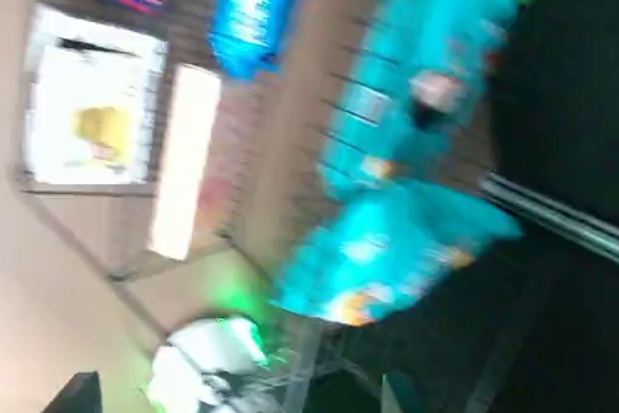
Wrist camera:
The lateral correction needed for the teal packets located at x=387, y=246 is to the right.
Along the gripper's pointing direction, the teal packets located at x=387, y=246 lies ahead of the fingertips by 5.8 cm.
Seen from the hand camera, aiming at the teal packets located at x=387, y=246 calls for a shift up.
